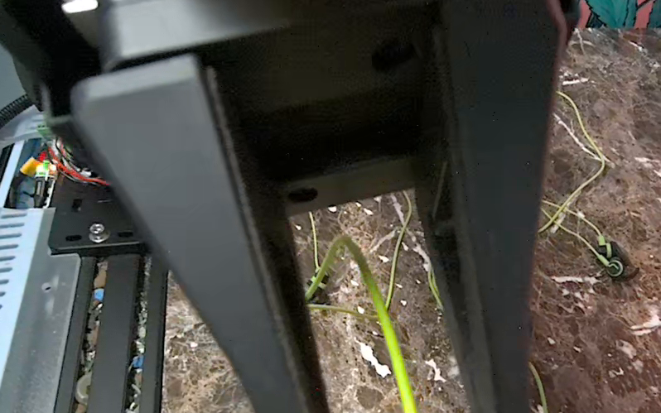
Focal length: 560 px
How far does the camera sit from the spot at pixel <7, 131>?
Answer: ~53.8 centimeters.
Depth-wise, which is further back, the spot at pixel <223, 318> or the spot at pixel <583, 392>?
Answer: The spot at pixel <583, 392>.
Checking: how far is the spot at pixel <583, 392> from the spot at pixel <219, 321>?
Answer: ~34.7 centimeters.
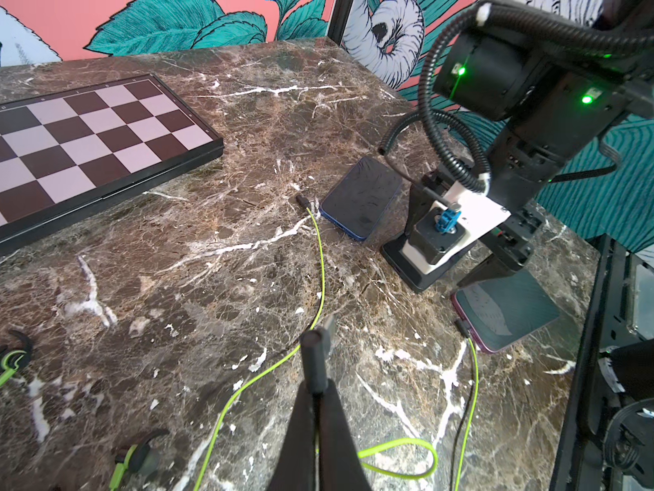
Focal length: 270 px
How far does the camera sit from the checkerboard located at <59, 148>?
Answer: ~25.1 centimeters.
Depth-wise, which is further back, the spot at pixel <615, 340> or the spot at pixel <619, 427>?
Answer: The spot at pixel <615, 340>.
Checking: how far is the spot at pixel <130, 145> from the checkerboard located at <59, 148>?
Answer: ~5.7 centimeters.
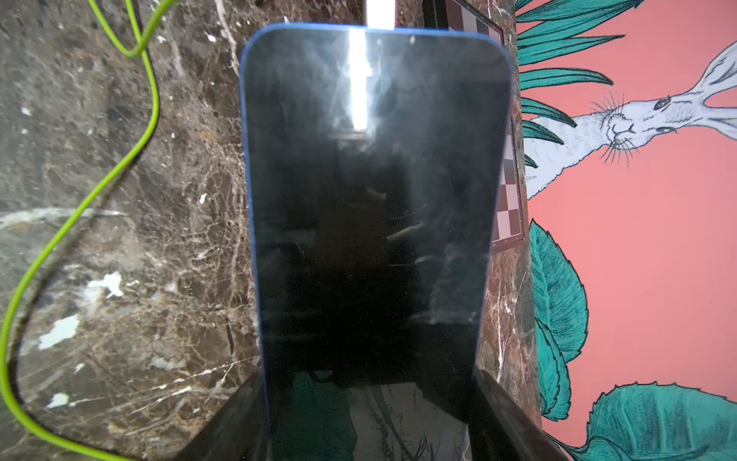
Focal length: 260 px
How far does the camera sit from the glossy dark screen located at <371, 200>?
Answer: ~7.3 centimeters.
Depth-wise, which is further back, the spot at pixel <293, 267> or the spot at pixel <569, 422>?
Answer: The spot at pixel <569, 422>.
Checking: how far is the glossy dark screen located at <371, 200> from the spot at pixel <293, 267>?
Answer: ~2.9 centimeters.
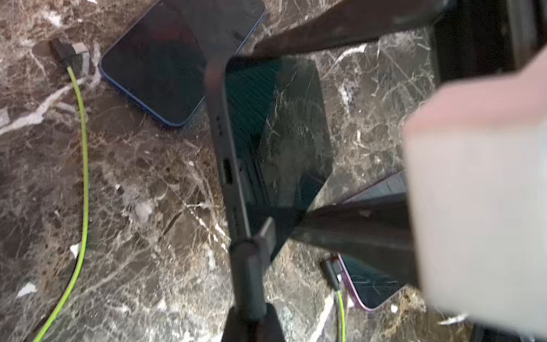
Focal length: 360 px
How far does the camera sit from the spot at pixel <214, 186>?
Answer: ~25.3 centimeters.
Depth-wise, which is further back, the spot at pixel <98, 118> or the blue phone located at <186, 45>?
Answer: The blue phone located at <186, 45>.
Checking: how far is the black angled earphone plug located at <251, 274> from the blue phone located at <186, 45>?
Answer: ~21.9 centimeters.
